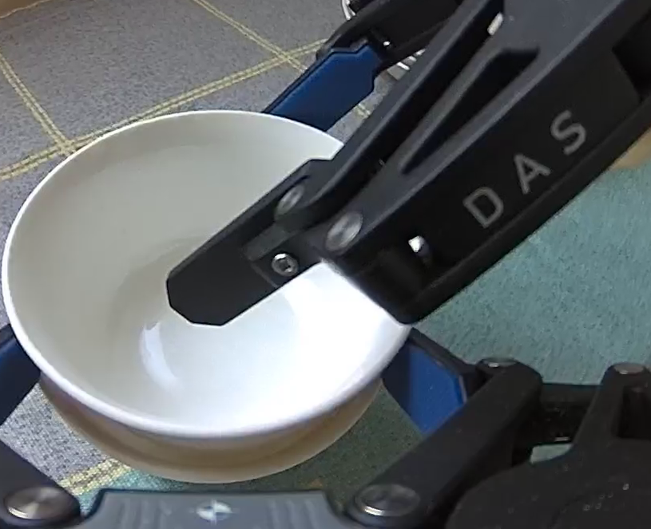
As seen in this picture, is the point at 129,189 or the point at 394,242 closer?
the point at 394,242

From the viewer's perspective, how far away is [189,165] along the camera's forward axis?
18.5 cm

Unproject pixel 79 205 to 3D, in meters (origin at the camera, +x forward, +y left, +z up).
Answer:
(0.165, 0.073, 0.017)

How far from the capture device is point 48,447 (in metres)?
0.182

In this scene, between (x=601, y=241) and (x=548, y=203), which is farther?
(x=601, y=241)

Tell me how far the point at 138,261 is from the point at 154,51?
208mm

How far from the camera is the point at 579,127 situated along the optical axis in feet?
0.239

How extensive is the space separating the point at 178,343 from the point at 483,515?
12.9 cm

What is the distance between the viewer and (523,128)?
73 millimetres

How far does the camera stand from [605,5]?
0.219ft

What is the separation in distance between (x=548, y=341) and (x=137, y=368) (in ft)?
0.563

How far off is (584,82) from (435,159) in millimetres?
23

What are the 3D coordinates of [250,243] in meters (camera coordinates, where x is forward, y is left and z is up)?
(0.120, 0.015, 0.004)

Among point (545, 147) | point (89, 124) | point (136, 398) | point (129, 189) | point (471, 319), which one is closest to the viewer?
point (545, 147)

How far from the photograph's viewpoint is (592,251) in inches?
11.14

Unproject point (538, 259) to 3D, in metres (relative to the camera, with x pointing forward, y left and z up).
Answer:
(0.274, -0.103, 0.000)

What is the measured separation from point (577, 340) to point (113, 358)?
194mm

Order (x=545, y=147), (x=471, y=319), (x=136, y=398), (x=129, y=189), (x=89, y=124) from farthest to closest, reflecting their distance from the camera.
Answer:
(x=89, y=124), (x=471, y=319), (x=129, y=189), (x=136, y=398), (x=545, y=147)

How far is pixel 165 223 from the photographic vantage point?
0.183 metres

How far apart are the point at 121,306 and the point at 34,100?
7.41 inches

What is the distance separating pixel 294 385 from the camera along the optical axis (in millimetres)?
166

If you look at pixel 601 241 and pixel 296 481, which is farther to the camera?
pixel 601 241

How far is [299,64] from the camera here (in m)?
0.345
